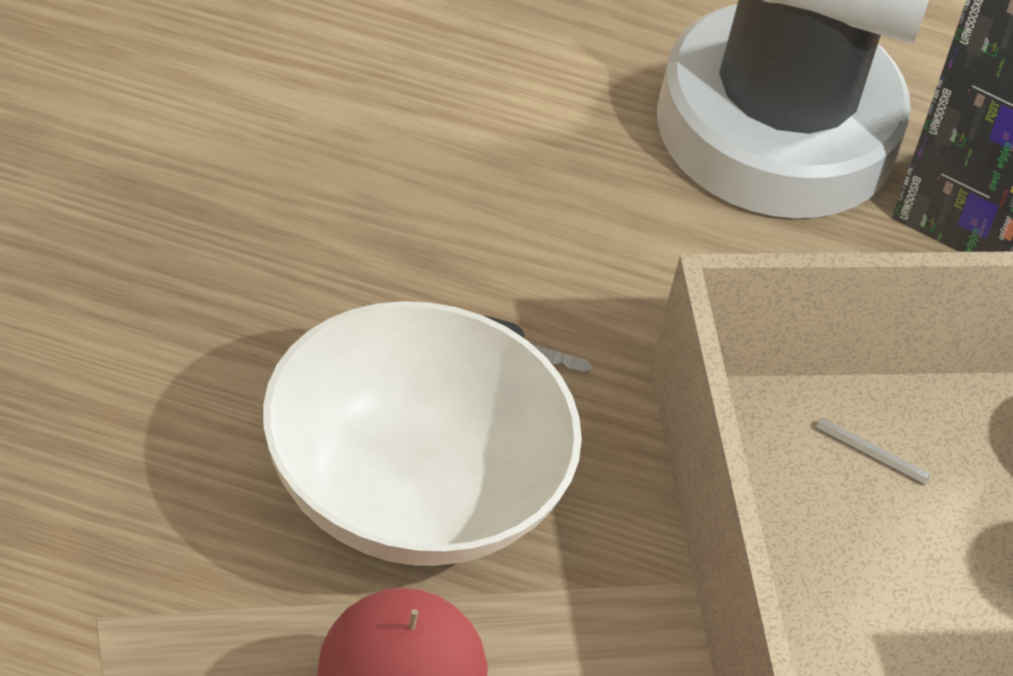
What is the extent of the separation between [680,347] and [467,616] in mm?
149

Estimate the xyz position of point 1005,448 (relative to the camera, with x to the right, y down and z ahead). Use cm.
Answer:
(21.8, 4.8, 137.5)

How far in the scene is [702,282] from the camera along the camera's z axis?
1.315m

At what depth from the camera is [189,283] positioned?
54.15 inches

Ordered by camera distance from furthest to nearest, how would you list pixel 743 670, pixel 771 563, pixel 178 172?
pixel 178 172
pixel 771 563
pixel 743 670

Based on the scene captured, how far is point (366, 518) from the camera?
129.9 centimetres

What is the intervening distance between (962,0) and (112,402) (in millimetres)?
502

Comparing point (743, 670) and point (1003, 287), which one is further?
point (1003, 287)

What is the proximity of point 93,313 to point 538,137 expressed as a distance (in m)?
0.236

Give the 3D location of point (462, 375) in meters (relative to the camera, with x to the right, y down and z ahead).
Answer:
(-0.019, 0.016, 1.338)

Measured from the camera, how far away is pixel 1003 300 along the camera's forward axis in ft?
4.475

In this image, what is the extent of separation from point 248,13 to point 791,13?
26.9 centimetres

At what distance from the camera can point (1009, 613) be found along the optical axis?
1315 mm

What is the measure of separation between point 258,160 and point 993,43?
334 millimetres

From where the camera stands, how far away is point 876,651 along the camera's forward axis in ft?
4.242

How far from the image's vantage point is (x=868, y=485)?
1350mm

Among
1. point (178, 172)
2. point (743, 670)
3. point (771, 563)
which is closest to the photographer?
point (743, 670)

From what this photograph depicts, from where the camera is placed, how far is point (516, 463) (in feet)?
4.333

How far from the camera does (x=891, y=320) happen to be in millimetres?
1364

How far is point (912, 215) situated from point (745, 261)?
0.155 meters

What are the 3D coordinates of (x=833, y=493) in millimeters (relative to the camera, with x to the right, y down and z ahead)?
(140, 67, 1344)

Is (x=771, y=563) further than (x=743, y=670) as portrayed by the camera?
Yes
